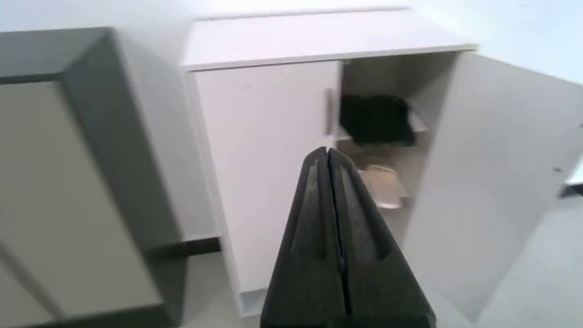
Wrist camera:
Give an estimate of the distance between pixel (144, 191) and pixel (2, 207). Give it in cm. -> Around 25.3 cm, point to point.
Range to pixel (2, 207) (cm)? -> Maybe 60.9 cm.
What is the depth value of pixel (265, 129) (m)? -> Depth: 0.596 m.
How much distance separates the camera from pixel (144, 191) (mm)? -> I'd say 794 mm.
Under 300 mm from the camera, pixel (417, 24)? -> Nope.
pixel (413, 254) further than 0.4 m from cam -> Yep.
